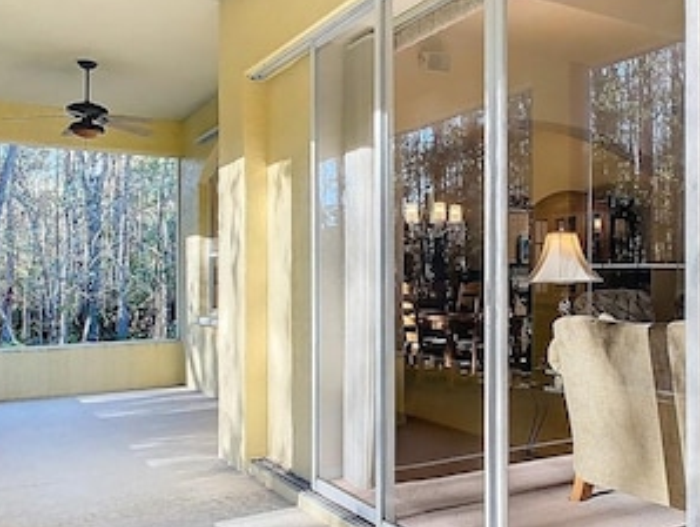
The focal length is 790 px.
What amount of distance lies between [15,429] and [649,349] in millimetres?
6113

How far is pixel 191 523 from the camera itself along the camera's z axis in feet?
14.0

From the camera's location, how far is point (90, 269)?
31.6 feet

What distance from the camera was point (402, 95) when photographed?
12.2 ft

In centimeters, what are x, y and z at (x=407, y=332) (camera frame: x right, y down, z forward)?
(28, 33, 370)

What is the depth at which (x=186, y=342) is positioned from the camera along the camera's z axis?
9.97 m

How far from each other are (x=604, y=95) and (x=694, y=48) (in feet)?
3.28

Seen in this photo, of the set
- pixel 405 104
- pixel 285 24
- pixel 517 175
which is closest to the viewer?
pixel 517 175

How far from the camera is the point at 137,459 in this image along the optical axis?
5886mm

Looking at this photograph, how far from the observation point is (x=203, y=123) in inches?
367

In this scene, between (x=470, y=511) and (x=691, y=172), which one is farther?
(x=470, y=511)

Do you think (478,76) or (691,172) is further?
(478,76)

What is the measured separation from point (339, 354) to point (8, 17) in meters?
3.88

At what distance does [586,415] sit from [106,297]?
7.36 m

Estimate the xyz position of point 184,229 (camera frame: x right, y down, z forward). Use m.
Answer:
(-1.90, -0.39, 10.04)

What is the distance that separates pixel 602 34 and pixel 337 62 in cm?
173

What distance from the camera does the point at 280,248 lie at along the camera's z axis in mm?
5142

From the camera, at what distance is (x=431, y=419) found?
3686 mm

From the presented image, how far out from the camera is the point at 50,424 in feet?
24.6

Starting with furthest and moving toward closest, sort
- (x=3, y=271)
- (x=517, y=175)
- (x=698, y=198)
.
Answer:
(x=3, y=271) > (x=517, y=175) > (x=698, y=198)

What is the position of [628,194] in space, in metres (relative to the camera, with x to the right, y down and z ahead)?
(0.97, -0.24, 2.63)

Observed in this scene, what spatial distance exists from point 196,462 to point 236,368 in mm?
785

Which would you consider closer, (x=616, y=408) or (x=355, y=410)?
(x=616, y=408)
